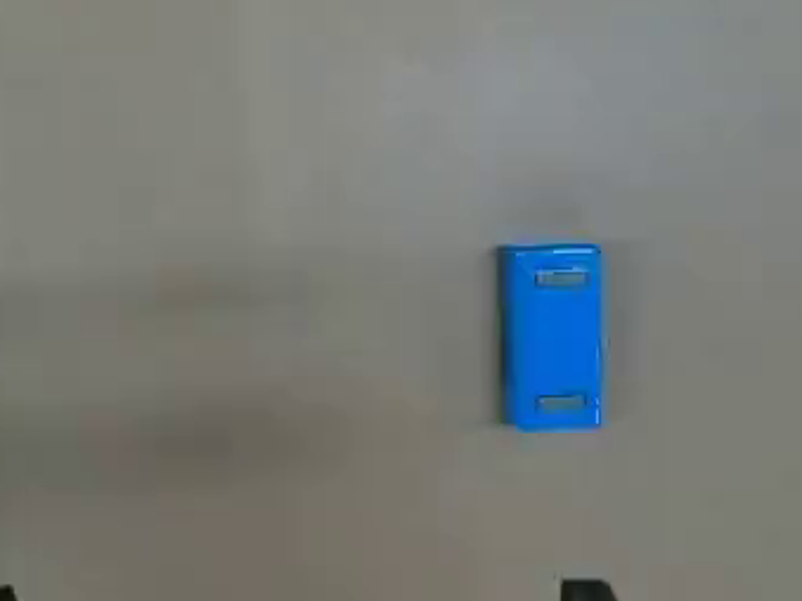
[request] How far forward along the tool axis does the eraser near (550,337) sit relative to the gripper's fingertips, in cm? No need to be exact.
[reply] 37
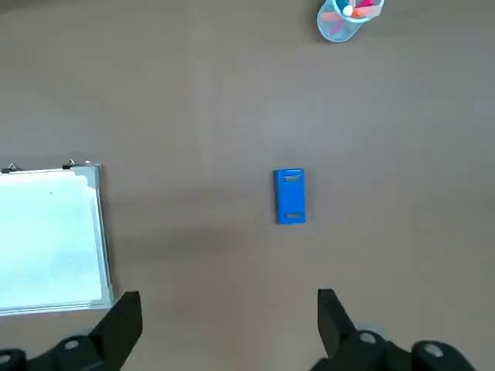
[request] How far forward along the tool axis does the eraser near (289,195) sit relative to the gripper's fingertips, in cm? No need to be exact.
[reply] 43
